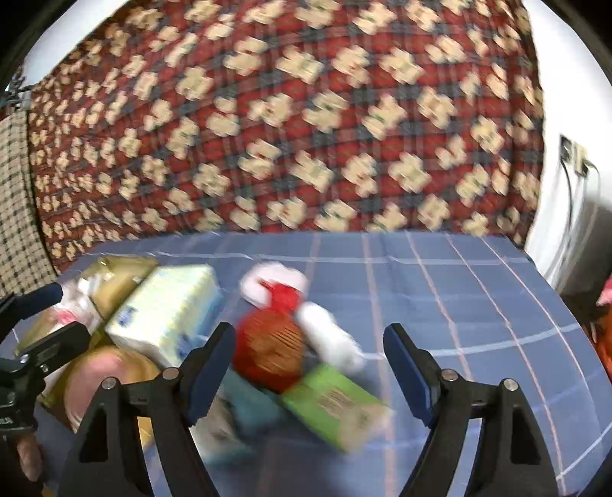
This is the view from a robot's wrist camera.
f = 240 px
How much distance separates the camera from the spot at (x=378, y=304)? 0.277 m
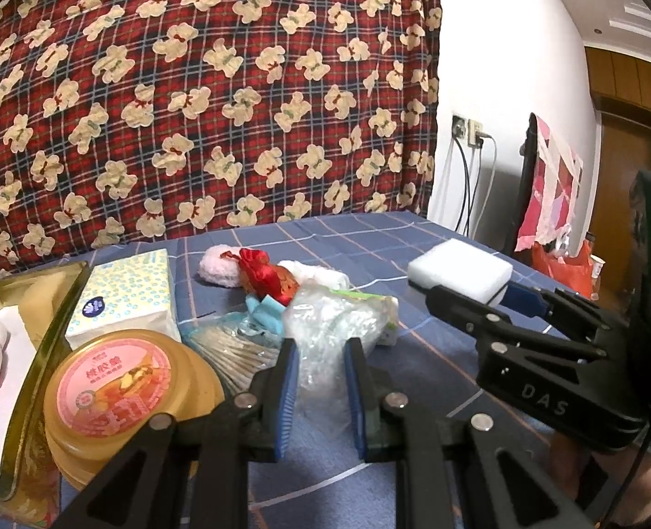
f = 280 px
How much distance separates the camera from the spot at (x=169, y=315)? 0.179 m
